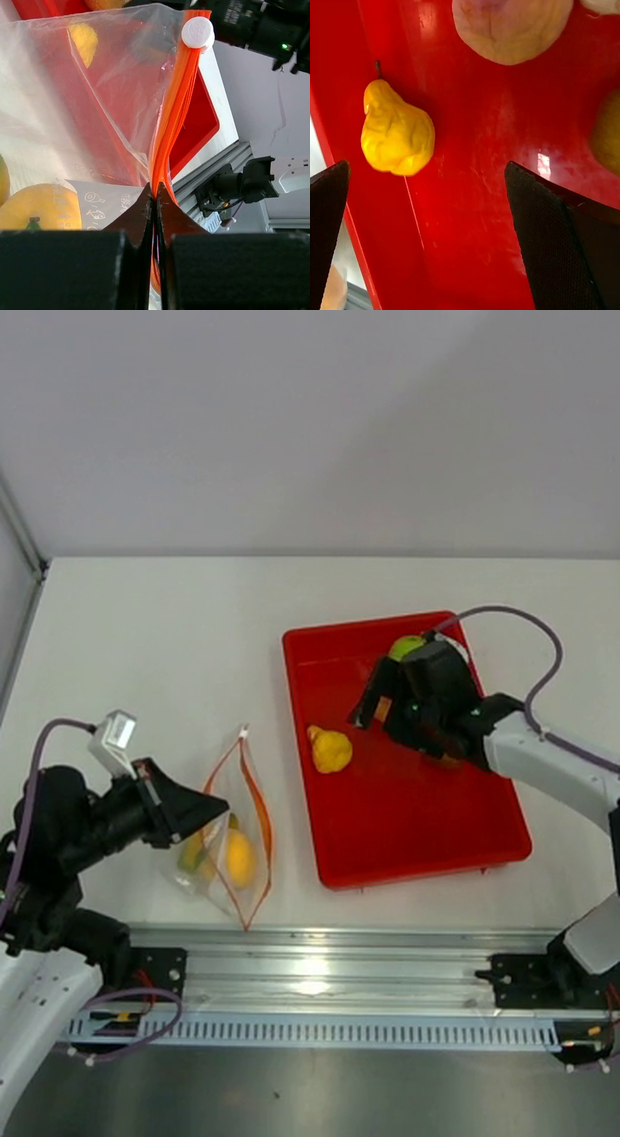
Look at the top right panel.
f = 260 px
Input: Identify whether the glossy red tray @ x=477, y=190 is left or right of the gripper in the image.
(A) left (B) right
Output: (B) right
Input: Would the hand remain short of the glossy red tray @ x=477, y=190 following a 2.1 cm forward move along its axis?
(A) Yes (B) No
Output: (A) Yes
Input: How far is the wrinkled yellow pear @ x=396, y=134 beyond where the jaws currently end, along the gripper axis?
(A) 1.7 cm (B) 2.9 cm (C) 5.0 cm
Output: (C) 5.0 cm
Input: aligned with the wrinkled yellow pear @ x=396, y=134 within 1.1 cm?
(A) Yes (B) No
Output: (B) No
